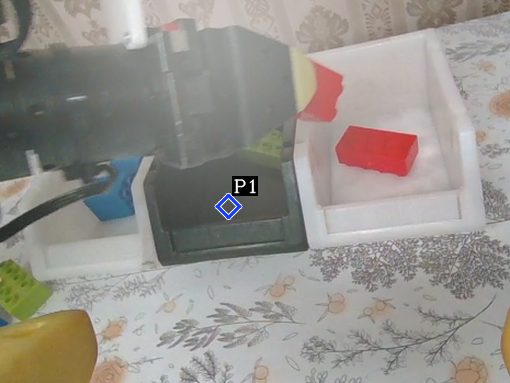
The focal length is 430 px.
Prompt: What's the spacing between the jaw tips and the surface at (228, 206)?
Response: approximately 0.310 metres

